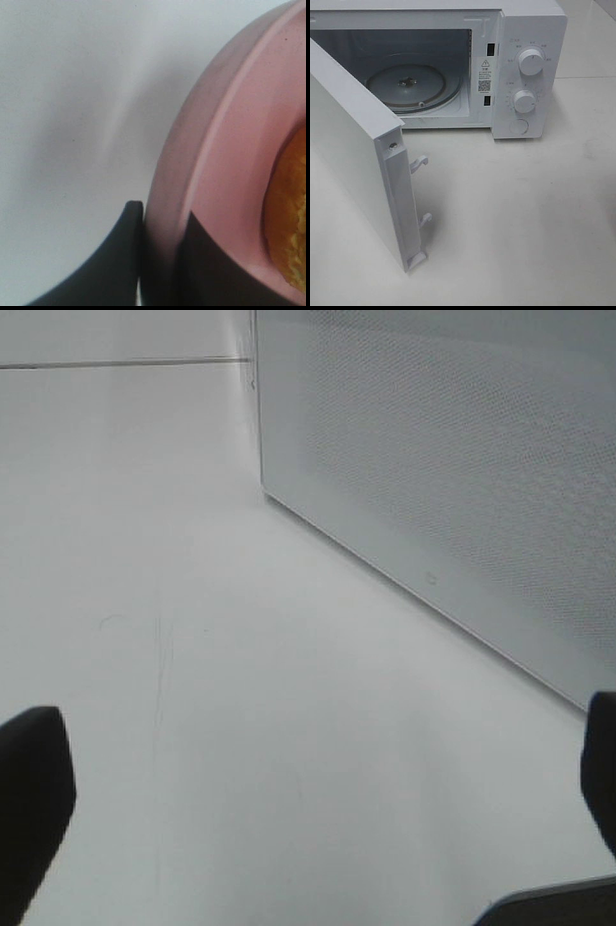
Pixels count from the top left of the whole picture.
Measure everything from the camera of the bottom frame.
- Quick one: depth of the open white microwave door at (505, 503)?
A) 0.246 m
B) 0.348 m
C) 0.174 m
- B
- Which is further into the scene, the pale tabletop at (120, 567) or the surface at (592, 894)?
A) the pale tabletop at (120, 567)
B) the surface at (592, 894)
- A
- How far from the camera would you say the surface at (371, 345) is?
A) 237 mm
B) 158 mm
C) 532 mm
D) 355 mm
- D
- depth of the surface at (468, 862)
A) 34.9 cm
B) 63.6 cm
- A
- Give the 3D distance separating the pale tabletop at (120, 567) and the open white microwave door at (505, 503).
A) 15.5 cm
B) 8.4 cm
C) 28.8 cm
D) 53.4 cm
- C
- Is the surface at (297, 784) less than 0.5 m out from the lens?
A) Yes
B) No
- A
